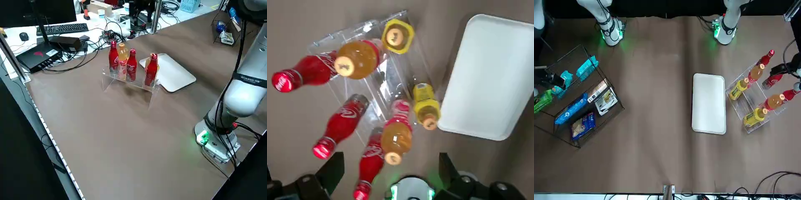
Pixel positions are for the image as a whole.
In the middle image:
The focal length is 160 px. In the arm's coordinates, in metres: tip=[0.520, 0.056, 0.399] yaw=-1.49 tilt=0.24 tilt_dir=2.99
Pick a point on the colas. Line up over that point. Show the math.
Colas: pixel (338, 127)
Spot straight below the gripper: (407, 75)
Offset right in the picture ~ -0.111 m
Offset up in the picture ~ -0.037 m
Picture right, in the arm's axes = (cos(yaw), sin(yaw)) = (cos(-1.49), sin(-1.49)) = (0.081, -0.997)
Picture up, in the arm's axes = (-sin(yaw), cos(yaw)) = (0.997, 0.081)
Move = offset right * picture right + offset up * picture up = -0.111 * (0.081, -0.997) + (-0.037) * (0.997, 0.081) = (-0.046, 0.108) m
Target = tip + move = (0.520, 0.056) + (-0.046, 0.108) = (0.474, 0.164) m
Length of the move = sqrt((-0.046)**2 + 0.108**2) = 0.117 m
Lined up to begin with (within 0.02 m)? 0.117 >= 0.02, so no
